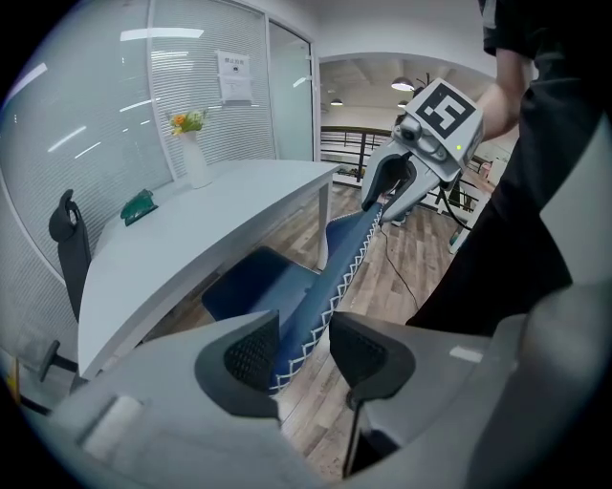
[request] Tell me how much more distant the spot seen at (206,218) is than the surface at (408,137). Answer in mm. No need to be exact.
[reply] 187 millimeters
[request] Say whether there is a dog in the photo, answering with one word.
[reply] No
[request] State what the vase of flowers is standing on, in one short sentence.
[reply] The vase of flowers is standing on the white table.
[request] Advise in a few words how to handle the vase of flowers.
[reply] Grip gently and keep upright.
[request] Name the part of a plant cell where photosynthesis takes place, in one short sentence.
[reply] Photosynthesis takes place in the chloroplasts.
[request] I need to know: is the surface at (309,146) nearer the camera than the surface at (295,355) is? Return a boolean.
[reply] False
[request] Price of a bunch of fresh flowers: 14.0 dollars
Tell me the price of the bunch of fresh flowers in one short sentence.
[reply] The bunch of fresh flowers costs 14.0 dollars.
